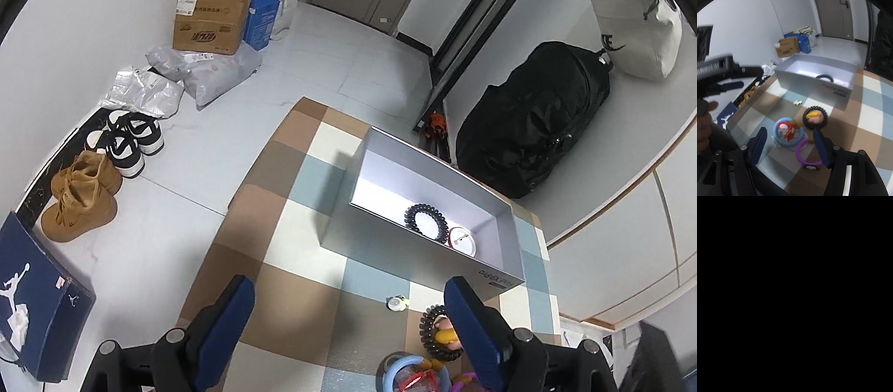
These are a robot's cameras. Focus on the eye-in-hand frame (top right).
### Please report the distance between the lens and point (713, 77).
Estimated at 6.7 cm.

### How far away from the viewer does the grey box at (812, 78) sit?
Its depth is about 16.5 cm.

### Distance of point (799, 42) from the lens?
Around 110.9 cm.

### Is point (844, 49) located more distant from the camera compared to point (780, 143)? (Y/N)
Y

### Tell me the distance from the viewpoint to point (755, 159).
6.3 cm or so.

### How much distance separates the camera from point (840, 106)?
Approximately 16.9 cm.

### Point (791, 172) — depth?
It's roughly 11.4 cm from the lens.

